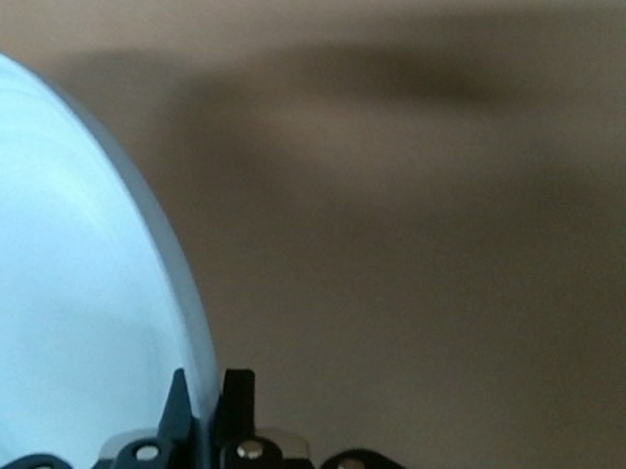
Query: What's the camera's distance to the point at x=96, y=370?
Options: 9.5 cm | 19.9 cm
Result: 19.9 cm
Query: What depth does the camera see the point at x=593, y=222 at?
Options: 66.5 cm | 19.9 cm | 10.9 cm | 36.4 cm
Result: 19.9 cm
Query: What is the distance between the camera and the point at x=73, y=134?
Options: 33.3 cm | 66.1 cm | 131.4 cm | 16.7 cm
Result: 16.7 cm
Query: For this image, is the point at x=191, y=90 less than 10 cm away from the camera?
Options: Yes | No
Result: No
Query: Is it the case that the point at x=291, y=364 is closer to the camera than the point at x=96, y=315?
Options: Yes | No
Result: No
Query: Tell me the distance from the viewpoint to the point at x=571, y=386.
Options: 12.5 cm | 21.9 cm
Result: 21.9 cm
